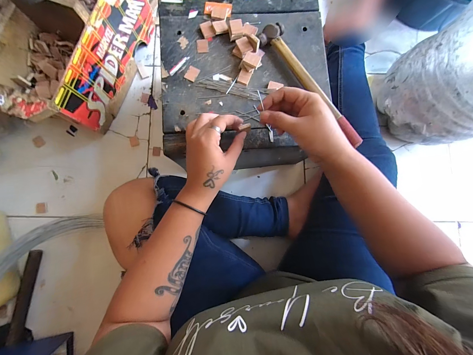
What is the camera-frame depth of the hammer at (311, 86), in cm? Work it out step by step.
Opposite edges: (268, 24), (355, 148)
True span parallel to the image plane ≈ 24.5 cm
Apparent span = √((355 − 268)² + (148 − 24)²) = 151 px
Focal length ≈ 210 px
Depth = focal length × true span / apparent span = 210 × 24.5 / 151 = 34.1 cm
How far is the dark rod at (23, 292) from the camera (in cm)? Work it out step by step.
Opposite edges: (37, 249), (13, 345)
True span parallel to the image plane ≈ 22.5 cm
Apparent span = √((37 − 13)² + (345 − 249)²) = 99 px
Depth = focal length × true span / apparent span = 210 × 22.5 / 99 = 47.7 cm
